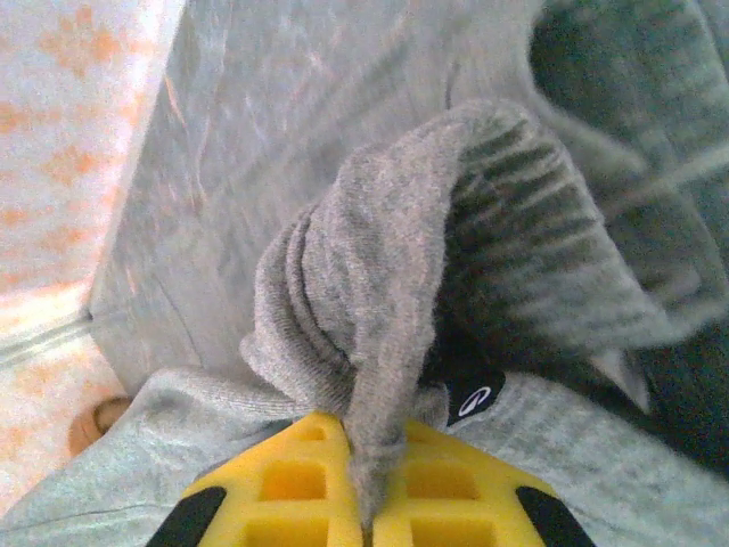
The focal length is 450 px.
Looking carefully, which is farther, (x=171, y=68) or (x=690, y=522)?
(x=171, y=68)

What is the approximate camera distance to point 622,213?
0.152 m

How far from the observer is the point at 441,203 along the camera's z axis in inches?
2.83

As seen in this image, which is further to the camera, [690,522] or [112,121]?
[112,121]

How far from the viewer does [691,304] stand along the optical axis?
142 millimetres

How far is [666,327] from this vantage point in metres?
0.144

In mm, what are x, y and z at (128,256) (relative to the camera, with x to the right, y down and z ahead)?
(-275, -15, 506)

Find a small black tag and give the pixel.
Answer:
[473, 397]

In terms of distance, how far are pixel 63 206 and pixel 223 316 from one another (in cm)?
23.1

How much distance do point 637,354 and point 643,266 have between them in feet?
0.105

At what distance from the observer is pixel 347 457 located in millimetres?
72

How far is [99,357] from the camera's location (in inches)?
29.76

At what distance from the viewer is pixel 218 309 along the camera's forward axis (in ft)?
1.336

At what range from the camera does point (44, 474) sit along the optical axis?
2.132 feet

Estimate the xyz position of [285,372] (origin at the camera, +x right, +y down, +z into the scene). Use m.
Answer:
(-0.017, 0.021, 0.092)

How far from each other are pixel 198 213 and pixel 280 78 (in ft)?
0.520

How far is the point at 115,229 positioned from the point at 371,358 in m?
0.535

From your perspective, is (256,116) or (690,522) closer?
(690,522)
